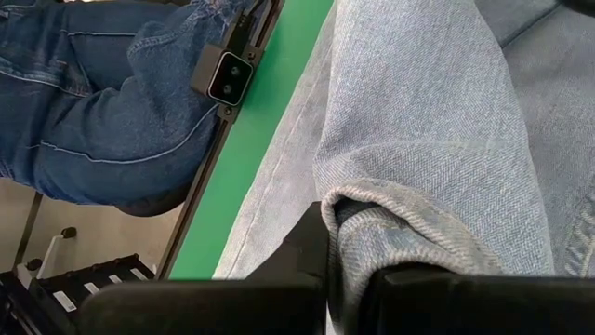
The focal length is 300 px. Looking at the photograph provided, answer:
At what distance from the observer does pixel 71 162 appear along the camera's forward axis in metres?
0.425

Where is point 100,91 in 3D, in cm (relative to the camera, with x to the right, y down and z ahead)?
(-27.9, -10.9, 42.6)

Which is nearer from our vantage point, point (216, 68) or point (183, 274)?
point (216, 68)

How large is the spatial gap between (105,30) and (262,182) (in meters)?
0.372

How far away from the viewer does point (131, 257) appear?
608 millimetres

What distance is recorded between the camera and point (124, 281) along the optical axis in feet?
1.759

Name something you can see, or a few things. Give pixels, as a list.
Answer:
- stitched hem (409,209)

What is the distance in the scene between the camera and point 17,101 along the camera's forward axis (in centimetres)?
44.3

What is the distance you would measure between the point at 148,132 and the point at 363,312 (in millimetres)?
343

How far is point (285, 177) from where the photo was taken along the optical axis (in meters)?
0.268

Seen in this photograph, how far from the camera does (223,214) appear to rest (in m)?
0.319

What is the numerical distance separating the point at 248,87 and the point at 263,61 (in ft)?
0.095

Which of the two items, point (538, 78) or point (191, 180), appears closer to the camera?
point (538, 78)

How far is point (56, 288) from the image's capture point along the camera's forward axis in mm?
461

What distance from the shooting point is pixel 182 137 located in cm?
33.3

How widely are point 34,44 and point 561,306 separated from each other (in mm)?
616

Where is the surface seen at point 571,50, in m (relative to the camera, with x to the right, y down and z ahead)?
(0.187, -0.080, 0.204)

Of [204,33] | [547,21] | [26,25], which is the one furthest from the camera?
[26,25]
